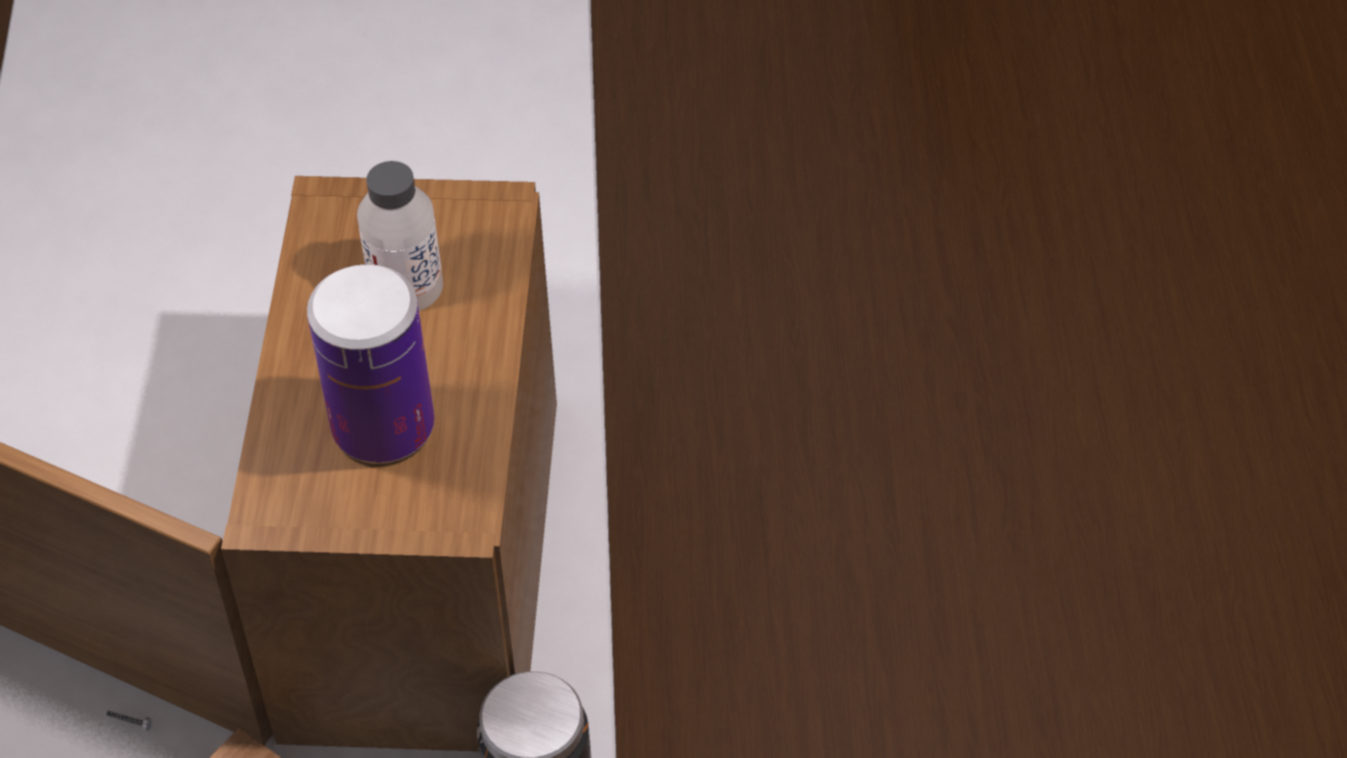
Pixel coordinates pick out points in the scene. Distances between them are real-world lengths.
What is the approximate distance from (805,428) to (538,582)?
1.270 metres

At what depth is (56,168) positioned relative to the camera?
2.045m

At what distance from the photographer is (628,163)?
3.295 metres

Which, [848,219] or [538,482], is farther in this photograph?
[848,219]

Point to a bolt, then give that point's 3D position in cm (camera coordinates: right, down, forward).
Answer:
(121, 717), at (-38.2, 23.4, 171.1)

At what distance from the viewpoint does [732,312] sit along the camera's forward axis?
3.131 m

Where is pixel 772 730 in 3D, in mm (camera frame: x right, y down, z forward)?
(110, 392, 2753)

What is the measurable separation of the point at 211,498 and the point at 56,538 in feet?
0.772

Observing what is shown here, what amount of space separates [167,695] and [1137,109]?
6.524 feet

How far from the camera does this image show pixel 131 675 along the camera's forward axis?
5.636 ft

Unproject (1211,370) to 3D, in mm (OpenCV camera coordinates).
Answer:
(667, -10, 3061)

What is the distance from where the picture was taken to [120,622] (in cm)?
165.8

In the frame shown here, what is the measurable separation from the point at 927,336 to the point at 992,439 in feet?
0.578

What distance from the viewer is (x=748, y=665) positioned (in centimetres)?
280.6

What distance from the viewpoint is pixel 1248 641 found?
9.240 ft

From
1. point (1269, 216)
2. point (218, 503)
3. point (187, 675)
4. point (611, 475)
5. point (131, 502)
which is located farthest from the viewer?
point (1269, 216)

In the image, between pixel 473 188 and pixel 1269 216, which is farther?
pixel 1269 216

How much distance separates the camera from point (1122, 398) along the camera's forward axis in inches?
119.52

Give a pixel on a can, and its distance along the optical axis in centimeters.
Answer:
(371,363), 147.3 centimeters
